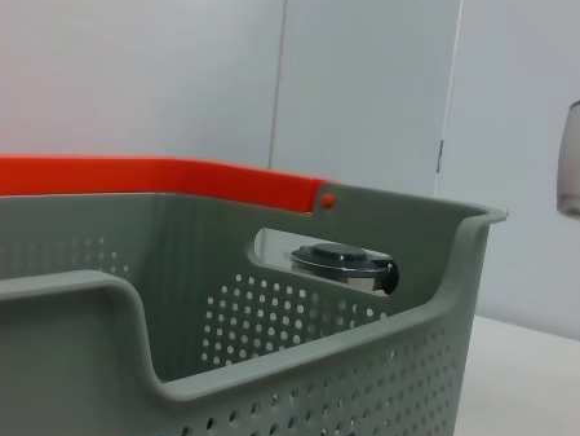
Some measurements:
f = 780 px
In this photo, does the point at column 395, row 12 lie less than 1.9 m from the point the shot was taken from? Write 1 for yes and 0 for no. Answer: 1
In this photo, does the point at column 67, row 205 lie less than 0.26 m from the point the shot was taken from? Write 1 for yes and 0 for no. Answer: 0
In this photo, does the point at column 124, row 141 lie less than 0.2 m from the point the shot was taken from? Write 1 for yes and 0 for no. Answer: 0
